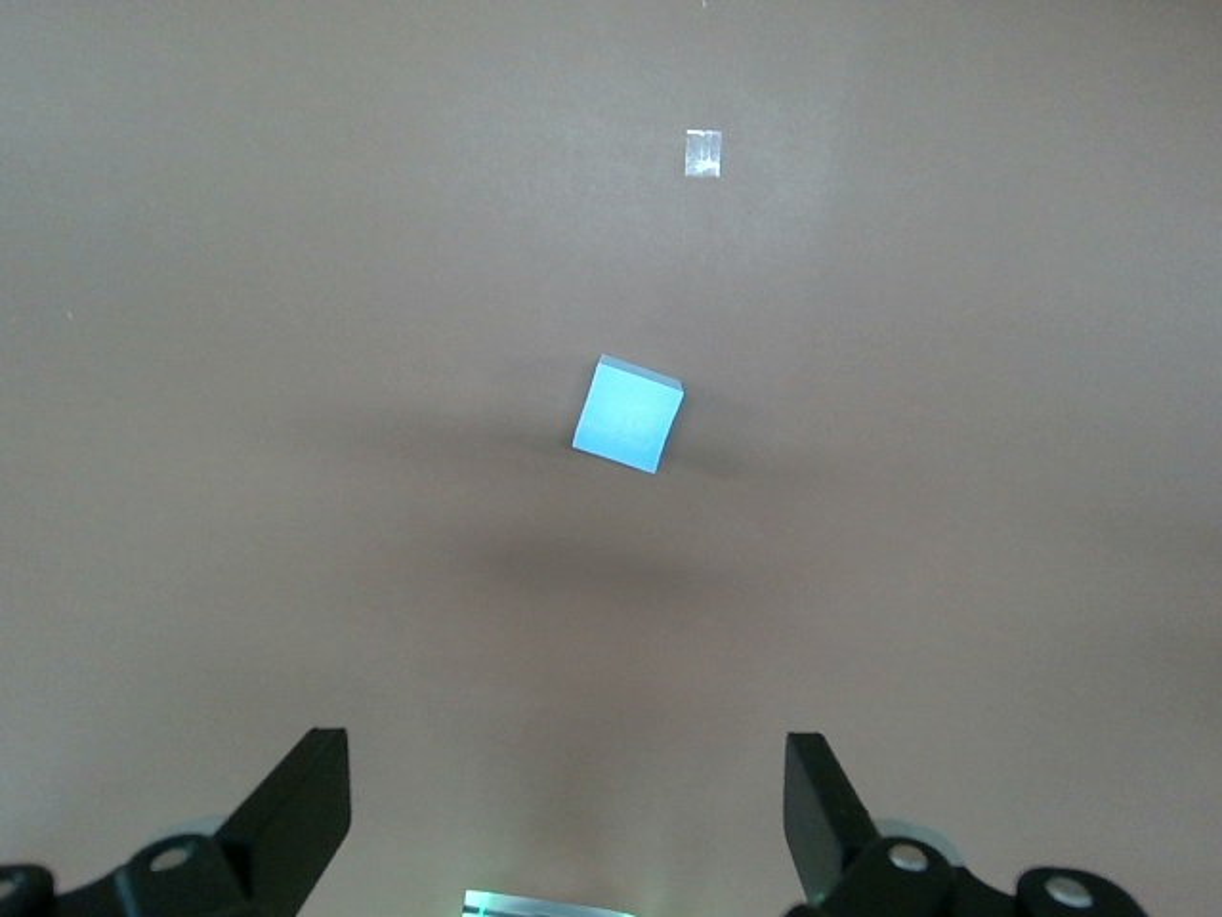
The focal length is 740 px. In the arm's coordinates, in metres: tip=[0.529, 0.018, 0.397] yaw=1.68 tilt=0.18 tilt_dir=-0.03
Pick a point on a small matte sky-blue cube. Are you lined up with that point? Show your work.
Small matte sky-blue cube: at (631, 409)
Spot straight below the gripper: (614, 418)
Offset right in the image ≈ 0.012 m
Offset up in the image ≈ 0.006 m
Image right, in the arm's axes = (cos(yaw), sin(yaw)) = (cos(1.68), sin(1.68)) = (-0.109, 0.994)
Image up, in the arm's axes = (-sin(yaw), cos(yaw)) = (-0.994, -0.109)
Move = offset right × image right + offset up × image up = 0.012 × (-0.109, 0.994) + 0.006 × (-0.994, -0.109) = (-0.007, 0.011) m
Target = tip + move = (0.529, 0.018) + (-0.007, 0.011) = (0.522, 0.029) m
Length of the move = √((-0.007)² + 0.011²) = 0.013 m
Lined up (within 0.02 m)? 0.013 < 0.02, so yes
